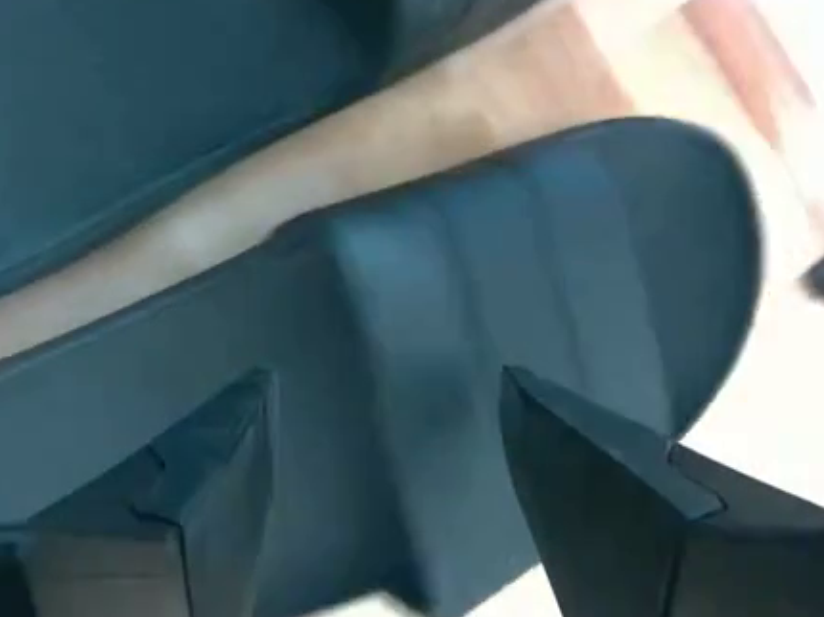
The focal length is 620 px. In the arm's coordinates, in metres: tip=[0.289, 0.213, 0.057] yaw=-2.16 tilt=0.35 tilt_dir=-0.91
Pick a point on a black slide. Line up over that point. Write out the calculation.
Black slide: at (439, 271)
Going straight down, the gripper lands at: (382, 371)
Offset right in the image ≈ 0.012 m
Offset up in the image ≈ 0.021 m
Image right, in the arm's axes = (cos(yaw), sin(yaw)) = (cos(-2.16), sin(-2.16)) = (-0.556, -0.831)
Image up, in the arm's axes = (-sin(yaw), cos(yaw)) = (0.831, -0.556)
Move = offset right × image right + offset up × image up = 0.012 × (-0.556, -0.831) + 0.021 × (0.831, -0.556) = (0.011, -0.022) m
New position = tip + move = (0.289, 0.213) + (0.011, -0.022) = (0.300, 0.191) m
Length of the move = √(0.011² + (-0.022)²) = 0.025 m
Lined up already (within 0.02 m)? 0.025 ≥ 0.02, so no
